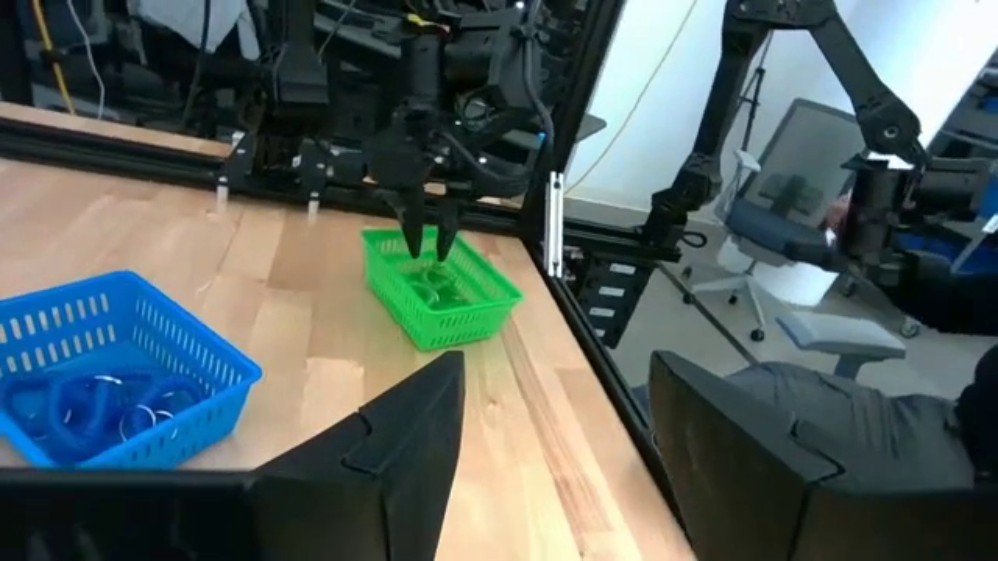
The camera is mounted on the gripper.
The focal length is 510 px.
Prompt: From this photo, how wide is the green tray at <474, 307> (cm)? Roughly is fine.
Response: 17 centimeters

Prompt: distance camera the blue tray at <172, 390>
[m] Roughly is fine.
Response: 0.35 meters

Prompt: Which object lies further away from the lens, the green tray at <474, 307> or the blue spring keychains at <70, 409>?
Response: The green tray

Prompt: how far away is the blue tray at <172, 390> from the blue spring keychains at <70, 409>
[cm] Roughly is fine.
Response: 6 centimeters

